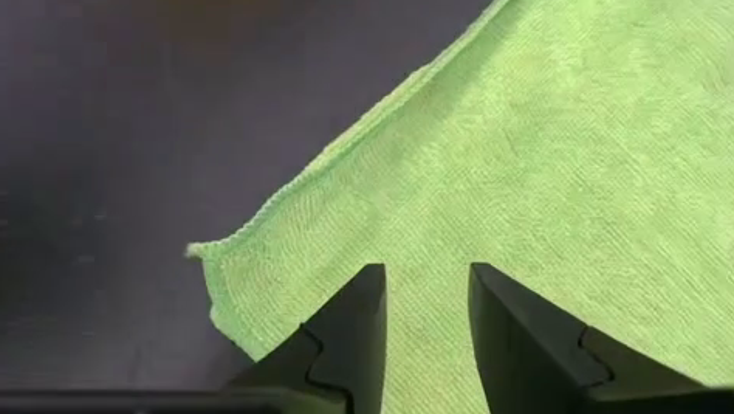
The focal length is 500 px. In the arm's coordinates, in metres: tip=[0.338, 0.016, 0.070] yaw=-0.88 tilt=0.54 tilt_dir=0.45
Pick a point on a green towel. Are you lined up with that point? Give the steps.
Green towel: at (621, 151)
Where the gripper would land: (381, 290)
Offset right in the picture ≈ 0.100 m
Offset up in the picture ≈ 0.056 m
Picture right, in the arm's axes = (cos(yaw), sin(yaw)) = (cos(-0.88), sin(-0.88)) = (0.637, -0.771)
Picture up, in the arm's axes = (-sin(yaw), cos(yaw)) = (0.771, 0.637)
Move = offset right × picture right + offset up × picture up = 0.100 × (0.637, -0.771) + 0.056 × (0.771, 0.637) = (0.107, -0.041) m
New position = tip + move = (0.338, 0.016) + (0.107, -0.041) = (0.445, -0.025) m
Length of the move = √(0.107² + (-0.041)²) = 0.115 m
Lined up (within 0.02 m)? 0.115 ≥ 0.02, so no
